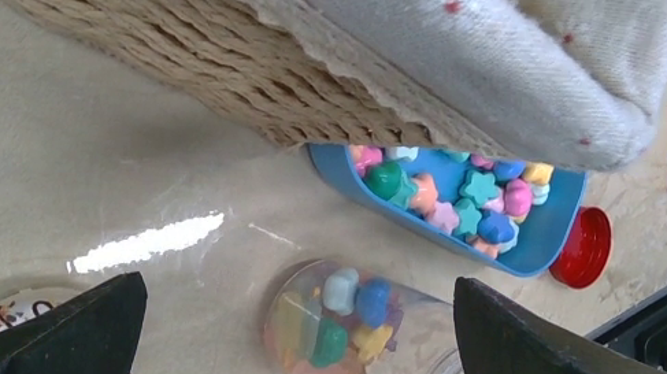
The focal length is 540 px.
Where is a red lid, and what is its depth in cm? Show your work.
Pixel: (584, 256)
Endpoints: (568, 286), (604, 213)
Size in pixels = √((604 − 568)² + (286 − 213)²) = 81 px
Real size ≈ 6.4 cm
Distance = focal length × real size / size in pixels = 540 × 6.4 / 81 = 42.7 cm
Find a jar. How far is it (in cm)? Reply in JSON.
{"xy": [365, 344], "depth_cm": 22.0}
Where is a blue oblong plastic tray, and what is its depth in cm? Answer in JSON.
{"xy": [544, 232], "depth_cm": 35.0}
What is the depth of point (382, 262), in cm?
32.0
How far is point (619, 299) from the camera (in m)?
0.469
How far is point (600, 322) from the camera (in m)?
0.458
